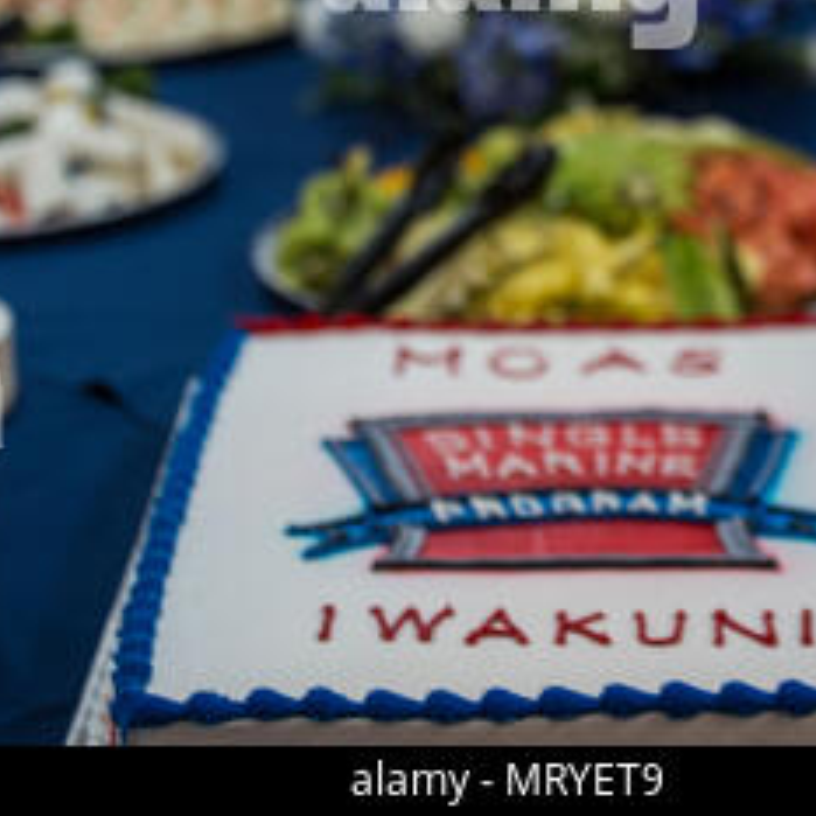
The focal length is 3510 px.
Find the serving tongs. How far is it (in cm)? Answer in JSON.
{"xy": [450, 239], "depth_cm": 198.6}
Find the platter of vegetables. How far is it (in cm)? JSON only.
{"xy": [621, 229], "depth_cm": 207.0}
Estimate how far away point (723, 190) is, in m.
2.141
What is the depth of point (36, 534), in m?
1.809
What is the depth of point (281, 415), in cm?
172.5
